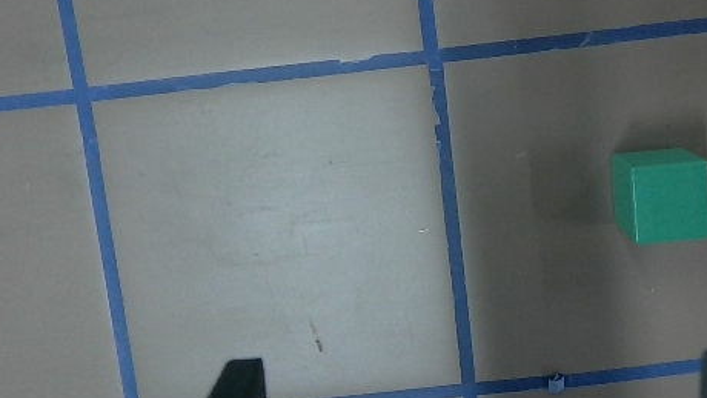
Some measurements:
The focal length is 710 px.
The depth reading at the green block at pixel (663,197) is 17.3 inches.
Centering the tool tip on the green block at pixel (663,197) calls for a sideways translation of 5.4 inches right.
